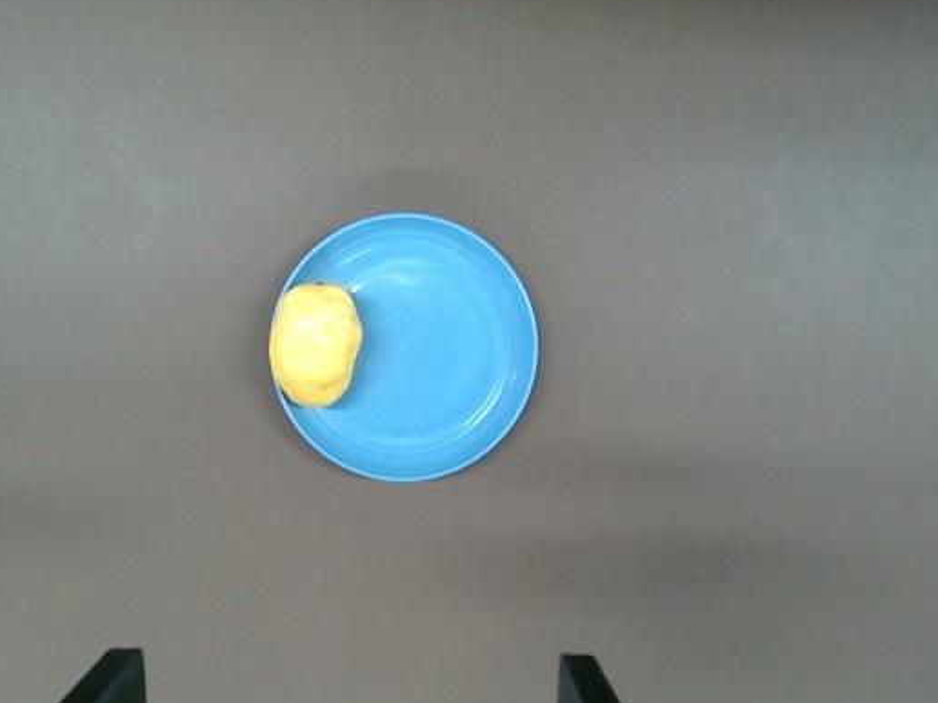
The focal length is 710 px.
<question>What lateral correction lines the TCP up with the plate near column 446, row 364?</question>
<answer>0.046 m to the right</answer>
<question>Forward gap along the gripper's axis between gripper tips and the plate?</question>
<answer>about 0.383 m</answer>
